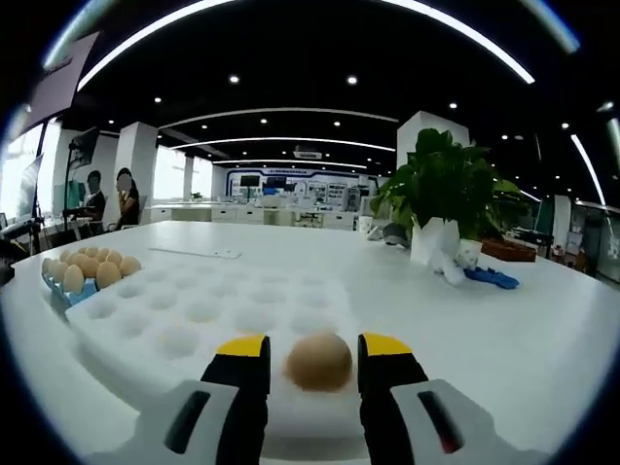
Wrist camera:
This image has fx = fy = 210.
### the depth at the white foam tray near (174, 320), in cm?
About 14.1 cm.

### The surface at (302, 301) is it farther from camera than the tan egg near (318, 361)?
Yes.

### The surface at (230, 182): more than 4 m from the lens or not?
Yes.

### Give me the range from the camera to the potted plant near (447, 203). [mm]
That's 368 mm.

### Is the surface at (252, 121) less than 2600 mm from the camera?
No.

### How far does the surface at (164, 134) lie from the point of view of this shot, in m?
Maybe 4.197 m.

